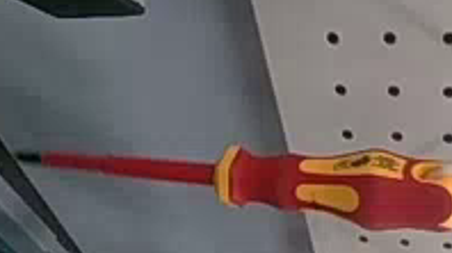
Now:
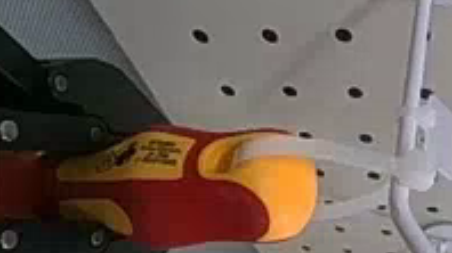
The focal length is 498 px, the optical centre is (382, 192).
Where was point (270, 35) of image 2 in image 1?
[397, 136]
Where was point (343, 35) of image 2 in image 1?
[449, 138]
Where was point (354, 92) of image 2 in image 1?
hidden
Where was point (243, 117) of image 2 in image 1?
hidden
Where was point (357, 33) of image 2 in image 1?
out of view
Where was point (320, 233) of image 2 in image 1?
out of view
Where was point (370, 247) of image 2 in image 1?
out of view
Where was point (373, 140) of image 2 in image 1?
out of view
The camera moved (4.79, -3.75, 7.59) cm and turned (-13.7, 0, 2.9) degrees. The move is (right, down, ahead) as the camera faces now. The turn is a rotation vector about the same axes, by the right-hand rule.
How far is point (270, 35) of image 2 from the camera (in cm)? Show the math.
In image 1: (397, 136)
Lens distortion: small
Without the rotation = (397, 136) rotated by (13.7, 0, -2.9) degrees = (392, 9)
Disparity in x = 392 - 270 = 122 px
Pixels from centre = 392 - 382 = 10 px
Depth = (focal length * move right - pixels from centre * move ahead) / disparity = (498 * 4.79 - 10 * 7.59) / 122 = (2385.42 - 75.9) / 122 = 2309.52 / 122 = 18.9 cm
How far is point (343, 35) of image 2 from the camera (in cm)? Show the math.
In image 1: (449, 138)
Lens distortion: small
Without the rotation = (449, 138) rotated by (13.7, 0, -2.9) degrees = (447, 8)
Disparity in x = 447 - 343 = 104 px
Pixels from centre = 447 - 382 = 65 px
Depth = (focal length * move right - pixels from centre * move ahead) / disparity = (498 * 4.79 - 65 * 7.59) / 104 = (2385.42 - 493.35) / 104 = 1892.07 / 104 = 18.2 cm
